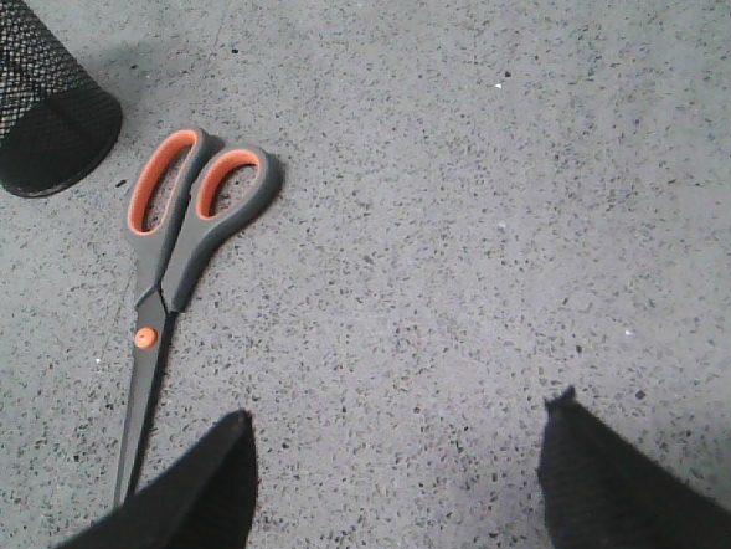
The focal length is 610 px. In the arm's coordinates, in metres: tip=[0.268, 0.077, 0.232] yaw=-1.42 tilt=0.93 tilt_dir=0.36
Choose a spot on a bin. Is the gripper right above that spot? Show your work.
Bin: pixel (49, 104)
Where the gripper would land: (494, 539)
Gap right in the picture: about -0.204 m
Gap up in the picture: about 0.217 m
Picture right, in the arm's axes = (cos(yaw), sin(yaw)) = (cos(-1.42), sin(-1.42)) = (0.150, -0.989)
Picture up, in the arm's axes = (-sin(yaw), cos(yaw)) = (0.989, 0.150)
Move = gap right * picture right + gap up * picture up = -0.204 * (0.150, -0.989) + 0.217 * (0.989, 0.150) = (0.184, 0.234) m
Target = tip + move = (0.268, 0.077) + (0.184, 0.234) = (0.452, 0.311) m
Length of the move = sqrt(0.184^2 + 0.234^2) = 0.298 m
Lined up (within 0.02 m)? 0.298 >= 0.02, so no
